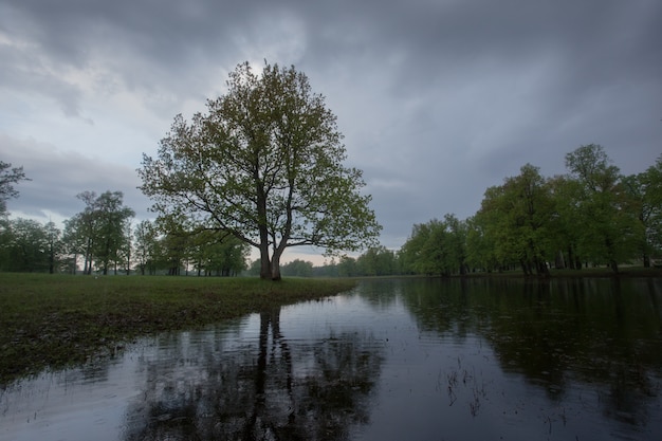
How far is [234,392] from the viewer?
7.35 meters

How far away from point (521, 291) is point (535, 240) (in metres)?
26.0

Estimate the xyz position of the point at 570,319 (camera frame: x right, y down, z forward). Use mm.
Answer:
(11640, 4831, 16094)

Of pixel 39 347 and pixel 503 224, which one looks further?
pixel 503 224

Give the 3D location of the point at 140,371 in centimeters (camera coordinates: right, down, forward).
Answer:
(-516, 409, 895)

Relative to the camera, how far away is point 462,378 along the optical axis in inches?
335

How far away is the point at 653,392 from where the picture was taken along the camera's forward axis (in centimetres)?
700

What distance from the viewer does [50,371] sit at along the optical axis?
29.3 ft

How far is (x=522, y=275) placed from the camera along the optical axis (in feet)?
229

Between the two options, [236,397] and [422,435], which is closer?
[422,435]

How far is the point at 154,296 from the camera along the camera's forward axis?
2075cm

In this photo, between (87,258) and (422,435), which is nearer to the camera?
(422,435)

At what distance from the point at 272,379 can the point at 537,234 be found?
59119 millimetres

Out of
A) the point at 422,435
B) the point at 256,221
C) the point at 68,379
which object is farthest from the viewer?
the point at 256,221

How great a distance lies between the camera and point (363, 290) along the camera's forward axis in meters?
48.5

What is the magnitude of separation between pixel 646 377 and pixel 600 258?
187ft

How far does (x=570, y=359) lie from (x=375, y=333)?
7.10 metres

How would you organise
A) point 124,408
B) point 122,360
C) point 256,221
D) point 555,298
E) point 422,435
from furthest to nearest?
point 256,221 → point 555,298 → point 122,360 → point 124,408 → point 422,435

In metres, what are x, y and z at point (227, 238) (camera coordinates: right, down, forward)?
(-11.65, 2.03, 37.41)

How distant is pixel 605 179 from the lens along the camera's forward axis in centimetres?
5638

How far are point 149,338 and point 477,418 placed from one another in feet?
39.5

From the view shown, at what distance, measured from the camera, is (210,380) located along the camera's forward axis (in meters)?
8.26

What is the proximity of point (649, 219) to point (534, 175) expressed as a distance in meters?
19.4
